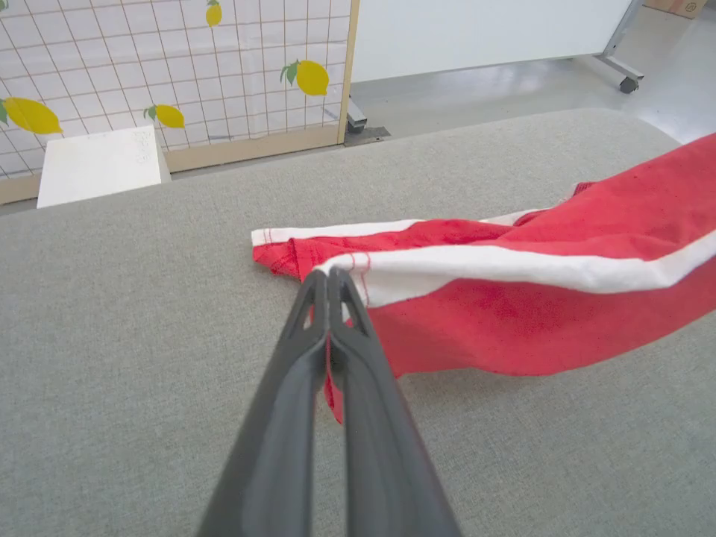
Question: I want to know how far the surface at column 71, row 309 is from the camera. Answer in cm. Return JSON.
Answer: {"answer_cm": 26.4}

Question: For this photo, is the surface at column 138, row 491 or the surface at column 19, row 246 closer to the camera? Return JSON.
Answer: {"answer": "surface at column 138, row 491"}

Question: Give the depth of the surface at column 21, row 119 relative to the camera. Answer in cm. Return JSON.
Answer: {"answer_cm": 62.1}

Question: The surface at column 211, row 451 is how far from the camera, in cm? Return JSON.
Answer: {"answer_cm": 22.7}

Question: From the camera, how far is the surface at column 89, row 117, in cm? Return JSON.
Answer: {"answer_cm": 67.8}

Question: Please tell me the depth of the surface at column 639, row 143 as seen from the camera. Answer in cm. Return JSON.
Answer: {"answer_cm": 53.6}

